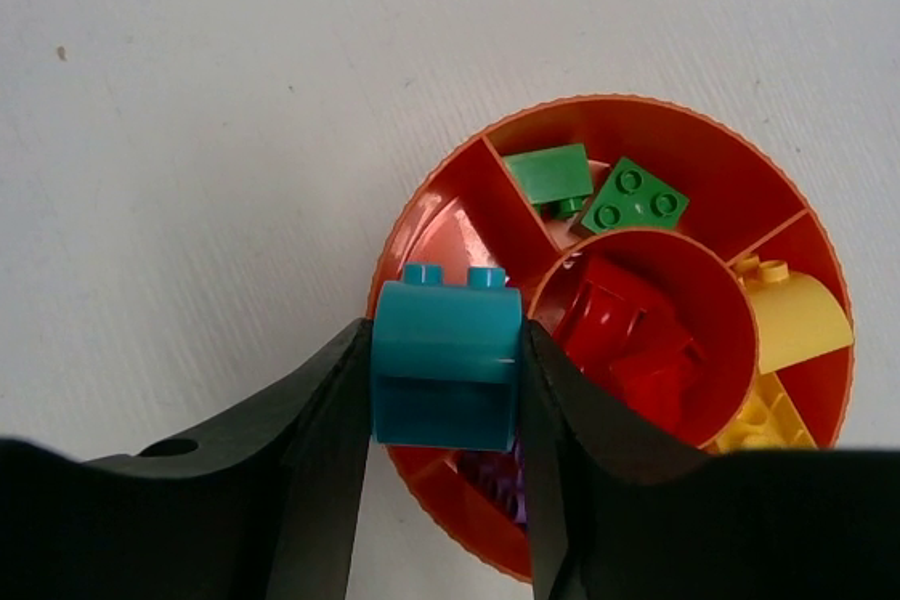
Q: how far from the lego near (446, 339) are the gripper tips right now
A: around 1.4 centimetres
